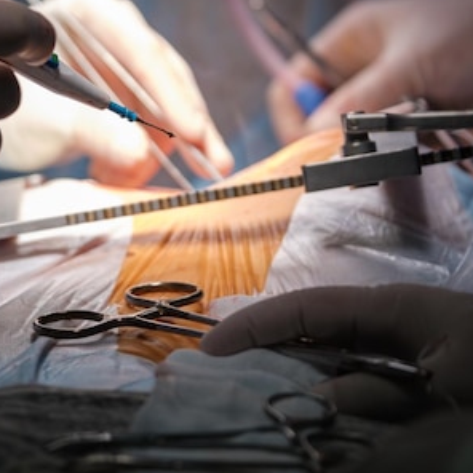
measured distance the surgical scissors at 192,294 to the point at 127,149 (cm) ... 20.0
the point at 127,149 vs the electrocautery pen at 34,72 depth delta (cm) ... 20.8
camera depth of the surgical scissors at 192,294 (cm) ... 60.6
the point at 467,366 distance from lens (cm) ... 52.0
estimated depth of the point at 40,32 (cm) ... 56.6
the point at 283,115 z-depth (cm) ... 89.5
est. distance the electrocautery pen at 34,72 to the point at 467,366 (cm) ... 20.3
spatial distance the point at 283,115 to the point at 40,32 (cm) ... 35.5
